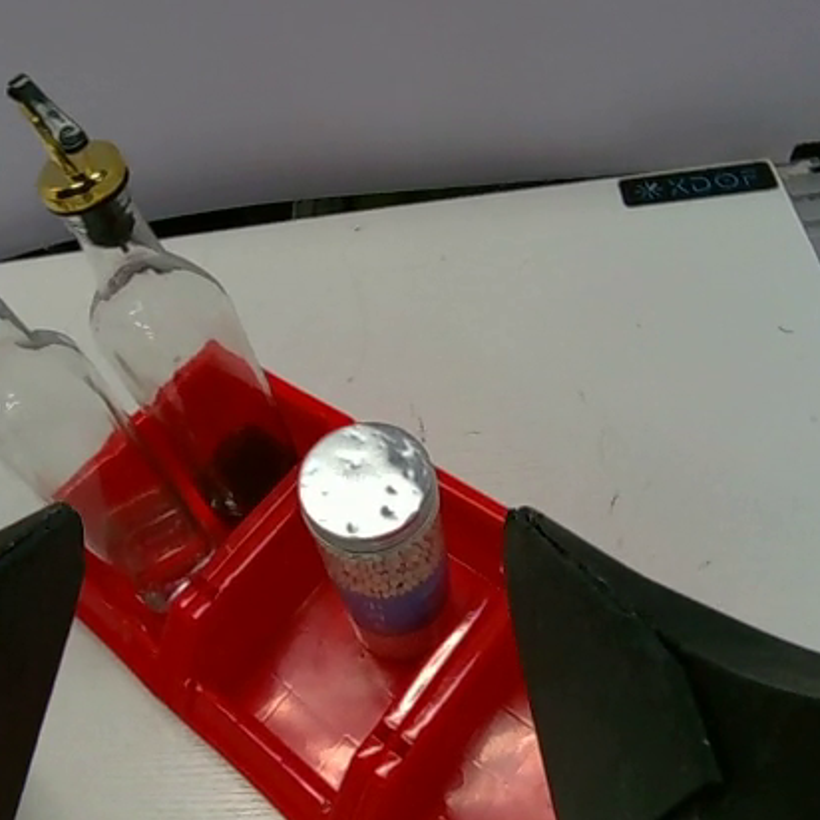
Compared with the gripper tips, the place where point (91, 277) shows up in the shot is higher.
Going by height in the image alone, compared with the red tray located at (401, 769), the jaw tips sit higher.
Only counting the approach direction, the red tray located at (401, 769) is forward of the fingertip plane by 1.8 cm.
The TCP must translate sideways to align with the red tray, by 3.8 cm right.
